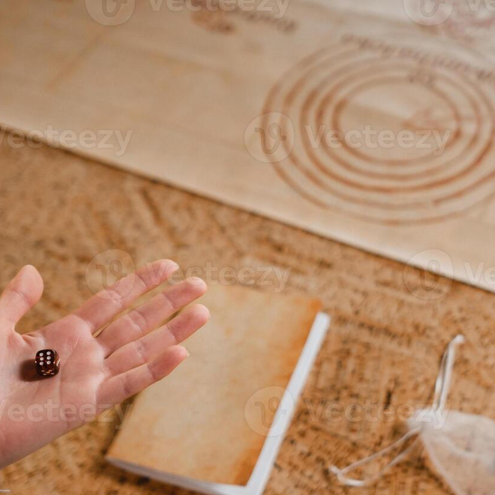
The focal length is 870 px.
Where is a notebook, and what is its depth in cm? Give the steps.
Position in the image: (225, 395)
Edges: (164, 482), (301, 295)
Size in the image = √((301 - 164)² + (482 - 295)²) = 232 px
True size ≈ 19.5 cm
Depth = focal length · true size / size in the image = 870 · 19.5 / 232 = 73.1 cm
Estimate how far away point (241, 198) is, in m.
0.91
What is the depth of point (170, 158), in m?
0.94
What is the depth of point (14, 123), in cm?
97.8
